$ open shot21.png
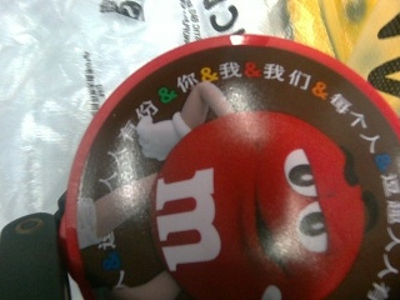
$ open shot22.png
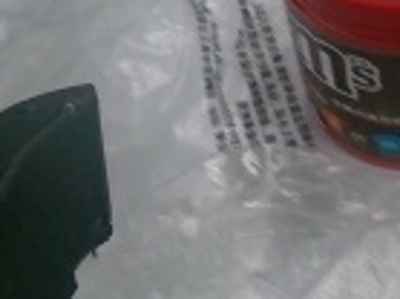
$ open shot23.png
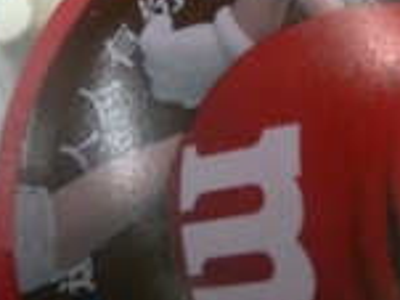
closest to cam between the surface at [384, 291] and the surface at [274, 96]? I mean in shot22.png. The surface at [384, 291]
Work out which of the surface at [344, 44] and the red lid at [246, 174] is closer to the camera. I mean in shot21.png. The red lid at [246, 174]
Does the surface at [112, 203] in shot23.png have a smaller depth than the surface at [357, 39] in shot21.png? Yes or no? Yes
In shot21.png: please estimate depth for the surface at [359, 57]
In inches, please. About 4.3 inches
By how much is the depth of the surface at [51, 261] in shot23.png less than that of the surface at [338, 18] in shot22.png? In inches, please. 3.3 inches
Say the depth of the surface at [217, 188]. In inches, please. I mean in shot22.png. About 6.3 inches
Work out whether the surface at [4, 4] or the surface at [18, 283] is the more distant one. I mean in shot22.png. The surface at [4, 4]
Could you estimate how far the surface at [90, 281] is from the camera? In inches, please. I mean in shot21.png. About 2.4 inches
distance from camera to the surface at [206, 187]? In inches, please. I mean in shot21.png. About 2.4 inches
